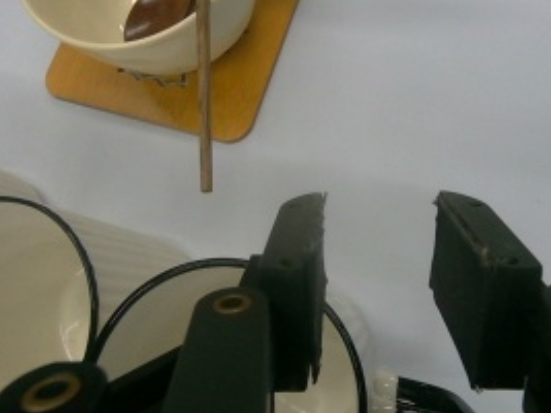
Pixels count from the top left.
3D distance between the surface at column 393, row 137 and the surface at column 31, row 60: 23.7 cm
lens-to-surface at column 166, row 236 distance: 26.0 cm
less depth (the surface at column 31, row 60 vs the surface at column 316, row 124): the surface at column 316, row 124
the surface at column 397, row 19 camera distance: 25.0 cm
sensor-to-surface at column 413, row 226 distance: 22.6 cm
depth reading for the surface at column 345, row 29: 25.7 cm
